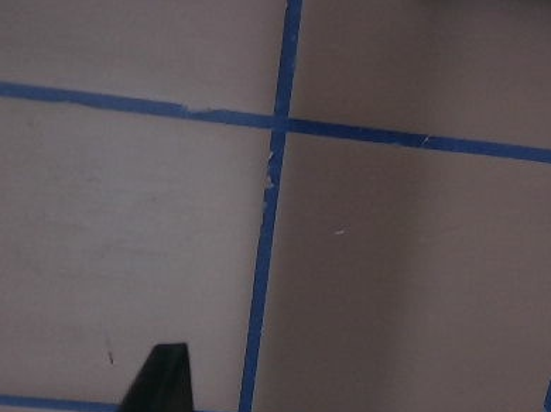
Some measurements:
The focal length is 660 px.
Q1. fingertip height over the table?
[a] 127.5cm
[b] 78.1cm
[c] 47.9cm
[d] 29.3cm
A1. d

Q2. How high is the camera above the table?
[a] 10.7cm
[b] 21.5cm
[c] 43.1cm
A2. c

